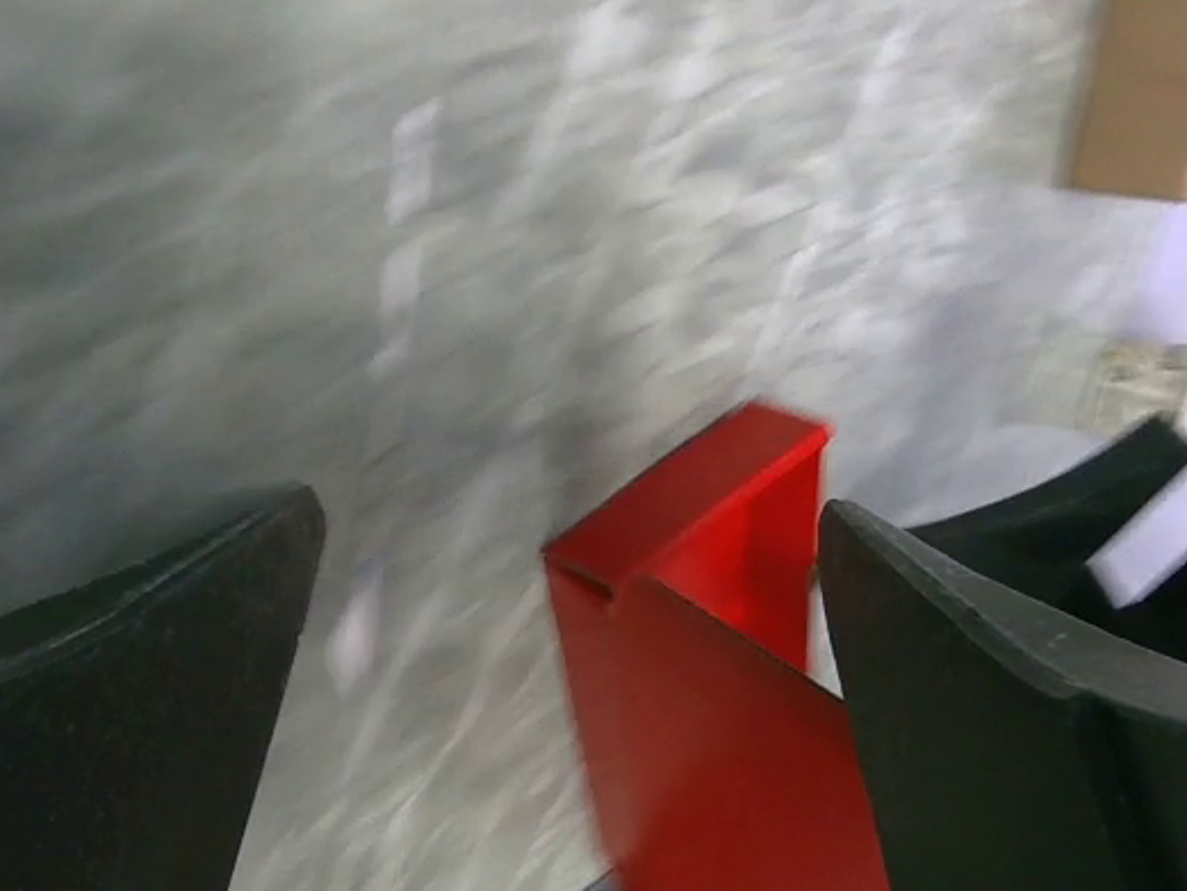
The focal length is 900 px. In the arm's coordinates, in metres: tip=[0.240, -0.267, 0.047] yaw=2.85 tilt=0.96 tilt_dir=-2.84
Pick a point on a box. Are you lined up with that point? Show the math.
Box: at (727, 630)
Going straight down, the gripper lands at: (428, 452)
Offset right in the image ~ 0.031 m
Offset up in the image ~ -0.034 m
Image right, in the arm's axes = (cos(yaw), sin(yaw)) = (cos(2.85), sin(2.85)) = (-0.958, 0.287)
Image up, in the arm's axes = (-sin(yaw), cos(yaw)) = (-0.287, -0.958)
Move = offset right * image right + offset up * image up = 0.031 * (-0.958, 0.287) + (-0.034) * (-0.287, -0.958) = (-0.020, 0.041) m
Goal = tip + move = (0.240, -0.267) + (-0.020, 0.041) = (0.220, -0.226) m
Length of the move = sqrt((-0.020)**2 + 0.041**2) = 0.046 m
Lined up (within 0.02 m)? 0.046 >= 0.02, so no
